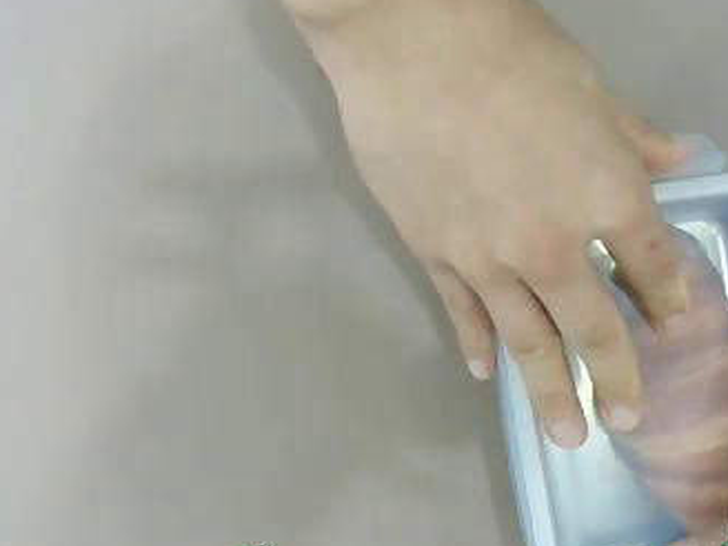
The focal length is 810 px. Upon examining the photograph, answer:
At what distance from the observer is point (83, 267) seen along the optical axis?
0.36m

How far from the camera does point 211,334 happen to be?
0.36m

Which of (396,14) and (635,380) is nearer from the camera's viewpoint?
(396,14)

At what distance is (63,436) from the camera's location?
368 millimetres

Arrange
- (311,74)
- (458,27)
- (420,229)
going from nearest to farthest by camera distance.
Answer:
(458,27) < (420,229) < (311,74)

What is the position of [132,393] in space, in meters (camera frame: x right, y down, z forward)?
(-0.109, 0.055, 0.365)

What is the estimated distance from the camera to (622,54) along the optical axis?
1.123 feet

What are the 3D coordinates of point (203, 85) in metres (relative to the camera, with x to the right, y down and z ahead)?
(-0.074, -0.085, 0.355)

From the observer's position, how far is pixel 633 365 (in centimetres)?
24.2

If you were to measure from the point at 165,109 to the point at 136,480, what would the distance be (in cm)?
17.2

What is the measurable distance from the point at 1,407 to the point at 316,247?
17.7 centimetres

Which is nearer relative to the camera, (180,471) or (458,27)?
(458,27)

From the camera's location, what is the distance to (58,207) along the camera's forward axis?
36.3cm

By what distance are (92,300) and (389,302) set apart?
0.14 metres

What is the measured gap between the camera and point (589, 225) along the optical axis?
0.22m

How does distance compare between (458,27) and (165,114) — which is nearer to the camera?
(458,27)

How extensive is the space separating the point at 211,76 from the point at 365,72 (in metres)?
0.15

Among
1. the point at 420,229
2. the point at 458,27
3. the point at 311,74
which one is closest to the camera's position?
the point at 458,27

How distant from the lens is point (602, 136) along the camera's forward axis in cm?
21.9

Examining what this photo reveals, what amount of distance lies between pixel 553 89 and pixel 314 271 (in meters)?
0.17

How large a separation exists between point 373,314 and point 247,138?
96 millimetres

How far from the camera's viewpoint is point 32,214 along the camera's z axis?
36.4 cm

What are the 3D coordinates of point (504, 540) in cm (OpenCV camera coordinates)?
(6.4, 12.5, 35.8)
